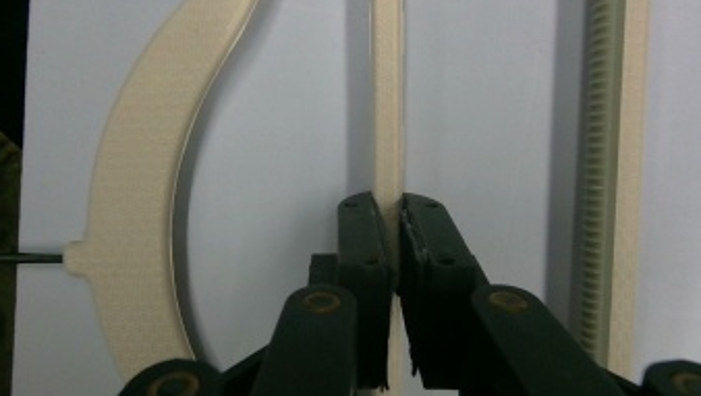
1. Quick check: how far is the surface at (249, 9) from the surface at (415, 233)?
59 millimeters
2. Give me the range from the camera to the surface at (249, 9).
95 millimeters
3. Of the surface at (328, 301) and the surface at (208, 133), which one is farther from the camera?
the surface at (208, 133)
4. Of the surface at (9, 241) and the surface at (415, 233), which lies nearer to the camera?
the surface at (415, 233)
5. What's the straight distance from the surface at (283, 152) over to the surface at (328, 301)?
51 millimeters
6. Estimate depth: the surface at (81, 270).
97 millimeters
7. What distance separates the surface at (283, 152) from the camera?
107 millimeters
